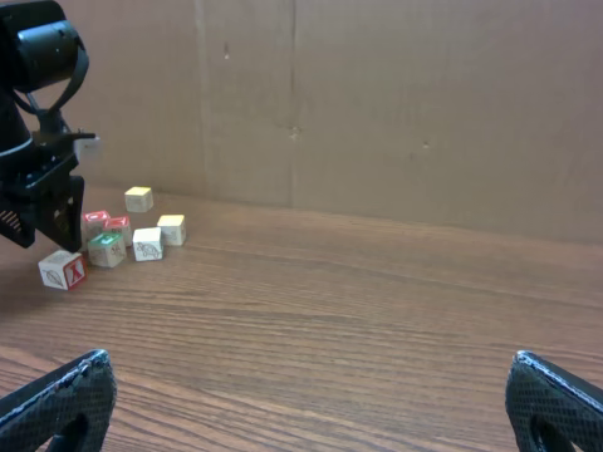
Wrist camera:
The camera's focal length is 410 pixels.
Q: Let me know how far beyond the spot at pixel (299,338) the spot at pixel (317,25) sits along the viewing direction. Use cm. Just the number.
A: 16.1
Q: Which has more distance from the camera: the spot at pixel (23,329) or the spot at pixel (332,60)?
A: spot at pixel (332,60)
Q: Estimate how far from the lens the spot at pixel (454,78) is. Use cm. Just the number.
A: 52.2
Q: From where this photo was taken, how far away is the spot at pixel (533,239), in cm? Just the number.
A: 56.9
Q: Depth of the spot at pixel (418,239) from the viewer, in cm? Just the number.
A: 56.1
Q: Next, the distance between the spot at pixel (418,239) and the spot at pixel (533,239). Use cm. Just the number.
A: 16.6
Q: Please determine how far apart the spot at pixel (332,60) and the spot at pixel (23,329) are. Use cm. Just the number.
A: 47.2
